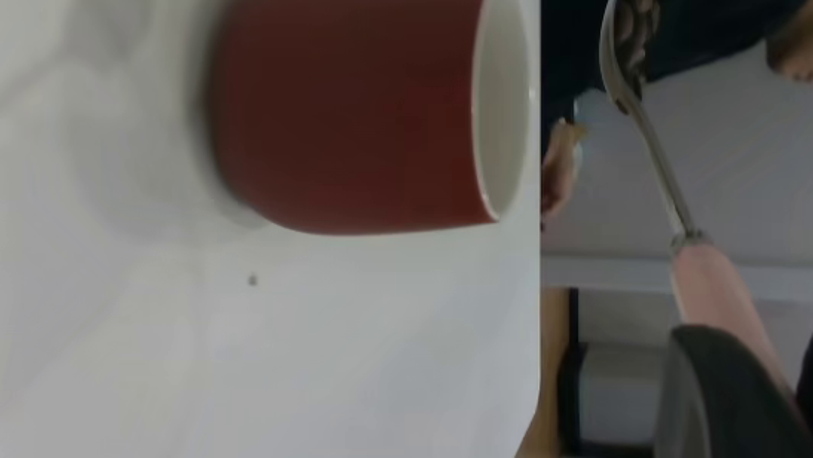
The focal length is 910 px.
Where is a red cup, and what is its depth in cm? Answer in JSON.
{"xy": [361, 92], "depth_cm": 26.3}
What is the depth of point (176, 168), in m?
0.28
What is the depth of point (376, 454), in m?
0.45
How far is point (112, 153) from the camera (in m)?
0.25
